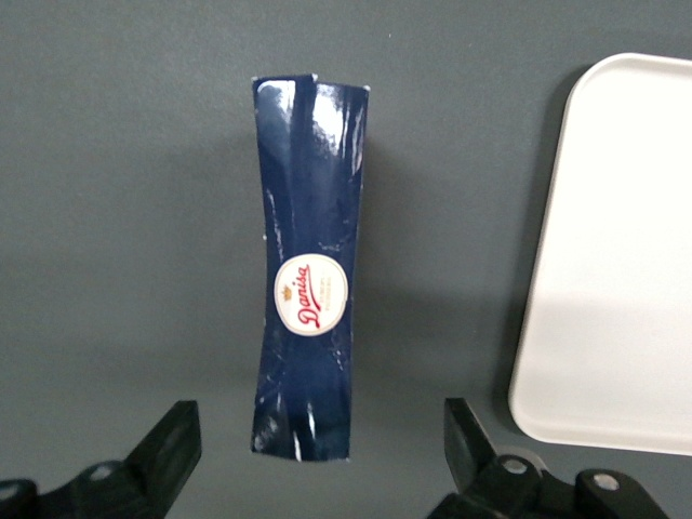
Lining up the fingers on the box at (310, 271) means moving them 0.001 m to the left and 0.052 m up.
